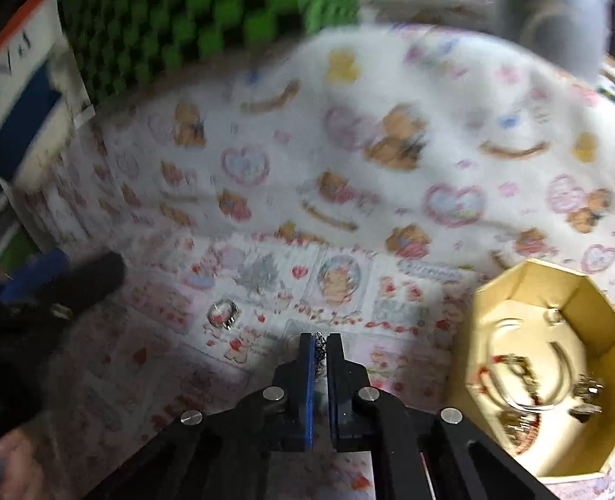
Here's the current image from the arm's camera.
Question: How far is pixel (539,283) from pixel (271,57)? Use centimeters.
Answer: 19.8 cm.

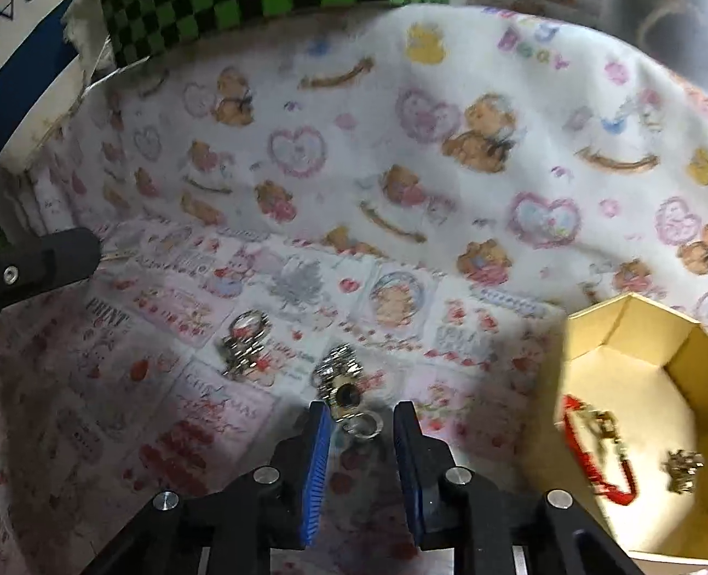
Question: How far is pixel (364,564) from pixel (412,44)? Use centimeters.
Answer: 19.6 cm.

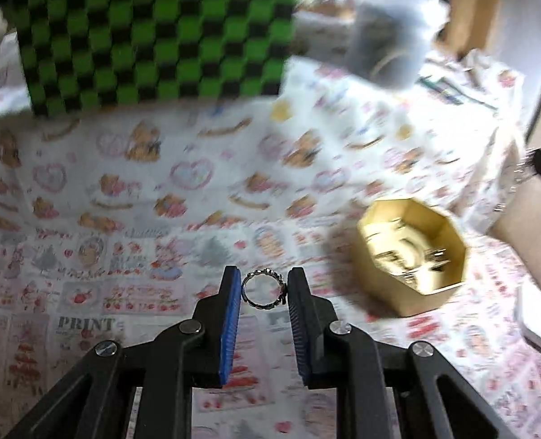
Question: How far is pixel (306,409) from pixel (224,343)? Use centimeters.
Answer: 13.6 cm.

